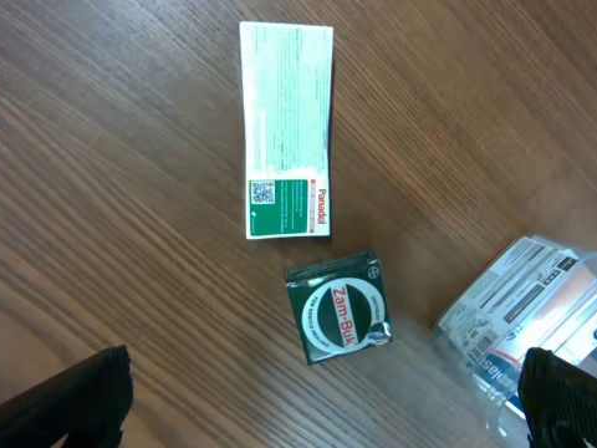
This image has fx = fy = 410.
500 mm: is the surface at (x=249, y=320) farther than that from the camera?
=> Nope
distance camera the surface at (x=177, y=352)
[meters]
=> Around 0.285 m
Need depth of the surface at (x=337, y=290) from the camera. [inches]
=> Around 10.1 in
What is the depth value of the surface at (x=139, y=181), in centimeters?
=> Around 25.7 cm
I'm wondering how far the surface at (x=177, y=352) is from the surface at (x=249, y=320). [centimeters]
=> Around 5.4 cm
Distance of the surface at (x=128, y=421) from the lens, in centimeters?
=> Around 29.3 cm
